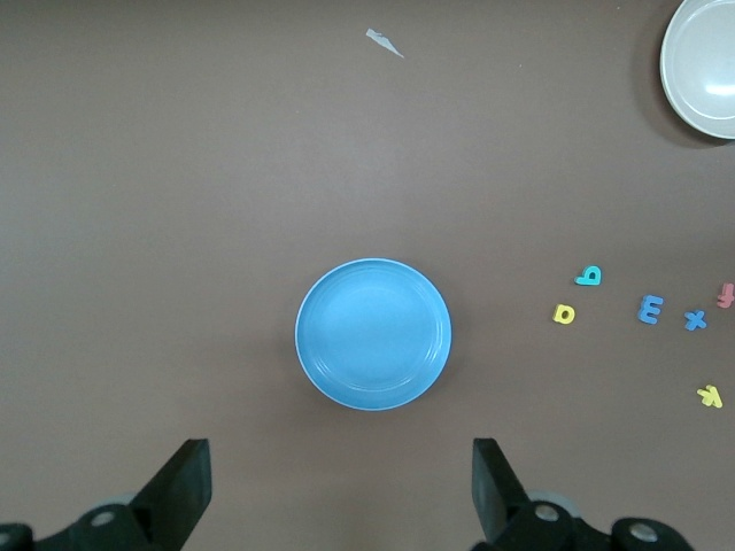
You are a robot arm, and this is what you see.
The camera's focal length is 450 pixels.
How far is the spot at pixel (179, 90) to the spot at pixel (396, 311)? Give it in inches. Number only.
15.2
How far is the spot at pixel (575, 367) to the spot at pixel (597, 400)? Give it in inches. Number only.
2.2
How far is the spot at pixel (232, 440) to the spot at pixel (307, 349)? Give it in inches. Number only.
6.7
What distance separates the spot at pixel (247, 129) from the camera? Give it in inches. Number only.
21.7
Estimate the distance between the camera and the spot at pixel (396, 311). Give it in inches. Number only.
22.8
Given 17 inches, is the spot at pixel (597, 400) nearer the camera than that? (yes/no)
no
